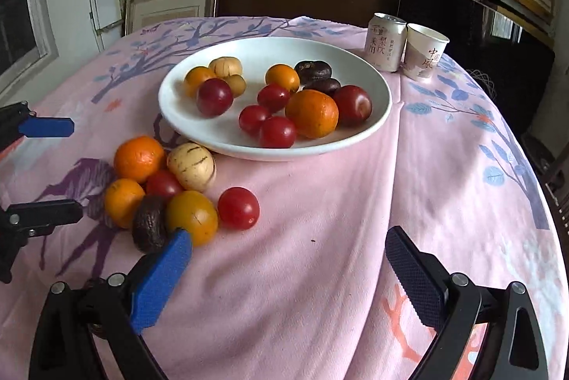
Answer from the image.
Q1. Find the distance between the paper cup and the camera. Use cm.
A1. The depth of the paper cup is 29.1 centimetres.

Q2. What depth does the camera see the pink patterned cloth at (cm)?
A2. The picture puts the pink patterned cloth at a depth of 12.7 centimetres.

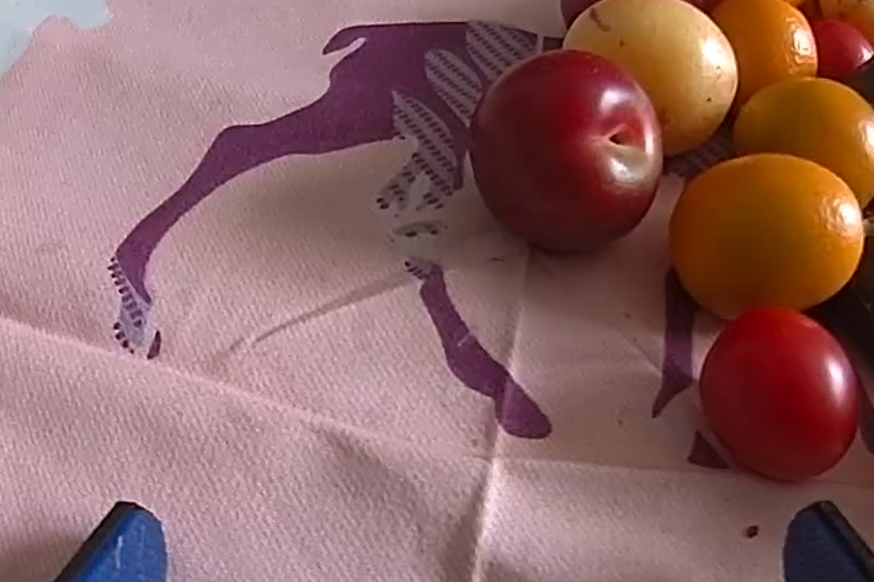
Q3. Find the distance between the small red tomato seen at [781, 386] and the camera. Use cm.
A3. The depth of the small red tomato seen at [781, 386] is 12.2 centimetres.

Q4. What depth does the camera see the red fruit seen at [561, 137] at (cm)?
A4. The picture puts the red fruit seen at [561, 137] at a depth of 14.0 centimetres.

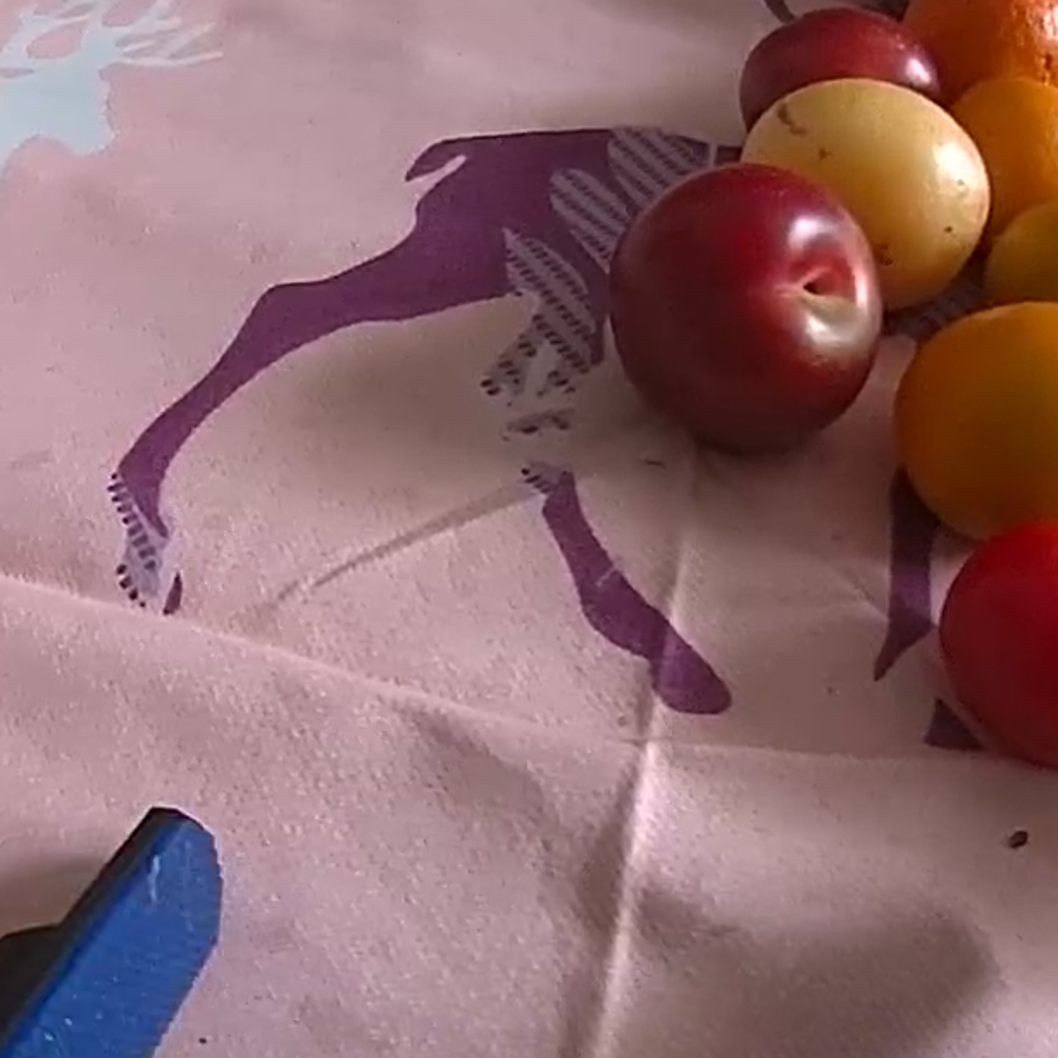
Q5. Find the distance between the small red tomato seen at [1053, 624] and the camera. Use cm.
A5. The depth of the small red tomato seen at [1053, 624] is 12.2 centimetres.

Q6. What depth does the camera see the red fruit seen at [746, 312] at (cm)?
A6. The picture puts the red fruit seen at [746, 312] at a depth of 14.0 centimetres.

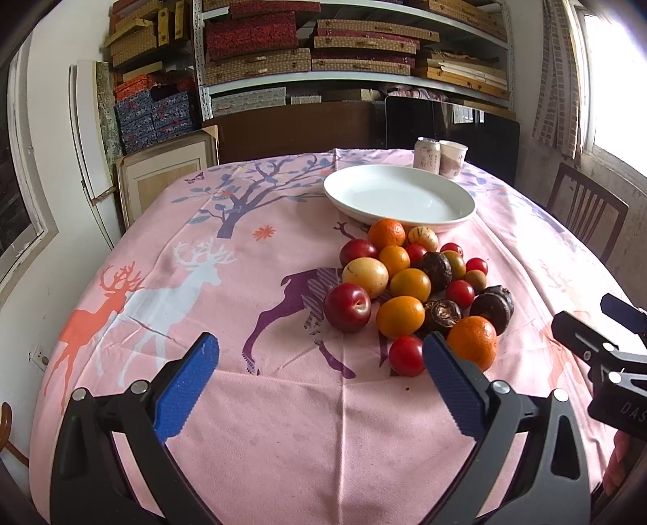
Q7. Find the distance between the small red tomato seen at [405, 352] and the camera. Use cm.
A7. The depth of the small red tomato seen at [405, 352] is 16.7 centimetres.

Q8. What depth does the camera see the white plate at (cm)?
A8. The picture puts the white plate at a depth of 43.2 centimetres.

